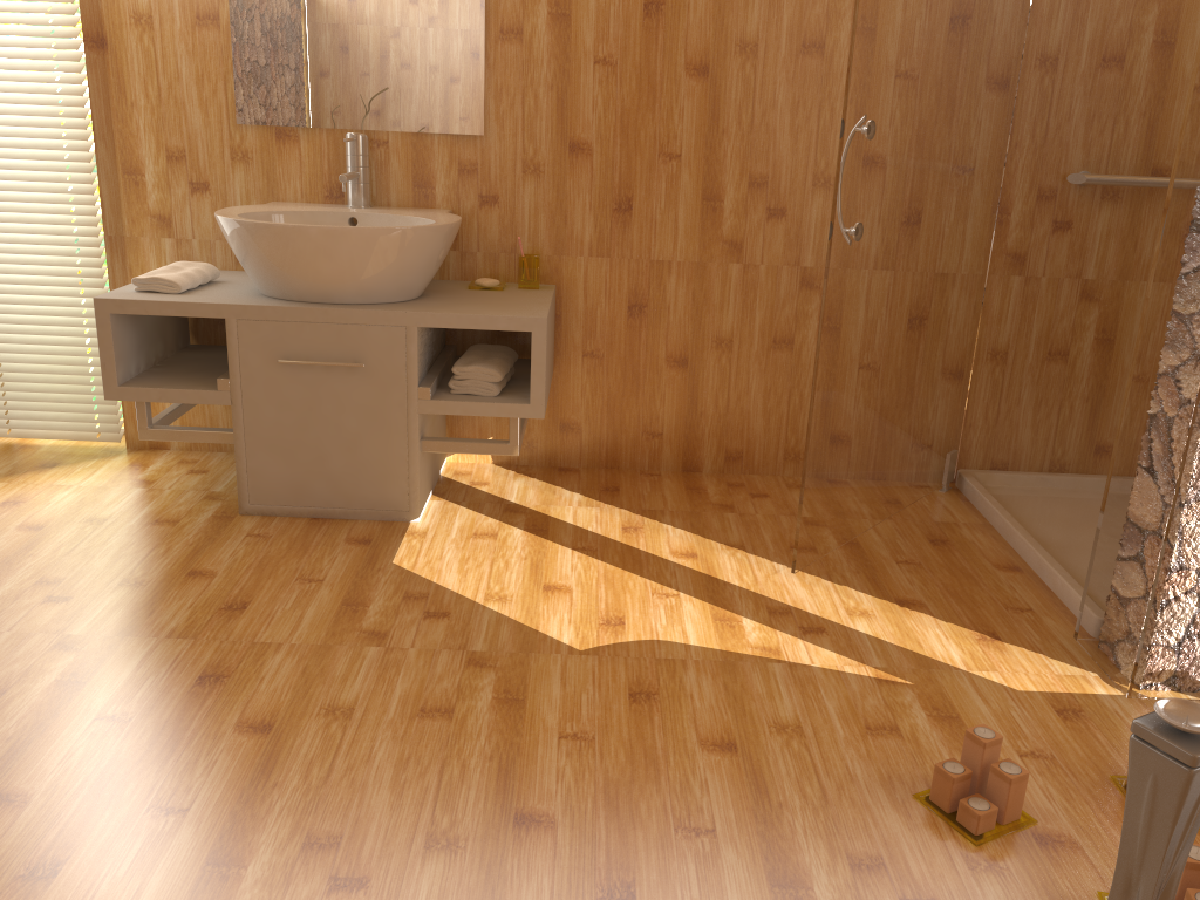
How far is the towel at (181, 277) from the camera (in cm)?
278.7
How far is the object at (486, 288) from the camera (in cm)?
298.4
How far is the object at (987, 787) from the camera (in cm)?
170.7
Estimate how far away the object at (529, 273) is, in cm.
299.9
